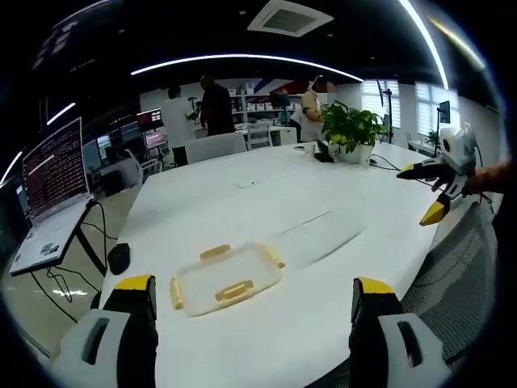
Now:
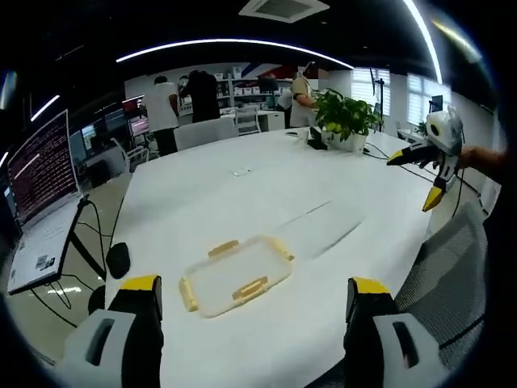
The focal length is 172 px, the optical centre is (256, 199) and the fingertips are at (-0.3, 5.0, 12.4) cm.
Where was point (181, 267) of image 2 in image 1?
[174, 268]
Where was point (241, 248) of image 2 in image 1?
[233, 254]
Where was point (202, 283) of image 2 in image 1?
[193, 285]
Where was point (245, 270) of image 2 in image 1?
[234, 274]
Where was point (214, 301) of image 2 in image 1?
[201, 301]
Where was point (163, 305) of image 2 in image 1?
[157, 306]
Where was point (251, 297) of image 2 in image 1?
[237, 300]
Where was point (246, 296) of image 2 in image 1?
[231, 298]
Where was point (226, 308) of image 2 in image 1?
[211, 308]
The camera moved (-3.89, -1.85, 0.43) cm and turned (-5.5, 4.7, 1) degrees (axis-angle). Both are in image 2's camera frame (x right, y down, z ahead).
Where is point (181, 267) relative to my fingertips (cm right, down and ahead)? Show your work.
Same point in image 1: (174, 268)
Lens distortion: too large to triangulate
Depth by eye ≈ 28.7 cm
Right of the camera ≈ -14.3 cm
Down from the camera ≈ 13.0 cm
Offset = (right, down, depth) - fingertips = (-14.3, 13.0, 28.7) - (-0.3, 5.0, 12.4) = (-14.0, 8.0, 16.3) cm
Is that point where the fingertips would close? no
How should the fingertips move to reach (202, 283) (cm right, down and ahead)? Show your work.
Same point in image 1: (193, 285)
Lens distortion: too large to triangulate
Depth by eye ≈ 25.8 cm
Right of the camera ≈ -9.2 cm
Down from the camera ≈ 14.4 cm
Offset = (right, down, depth) - fingertips = (-9.2, 14.4, 25.8) - (-0.3, 5.0, 12.4) = (-8.9, 9.4, 13.4) cm
Is that point where the fingertips would close? no
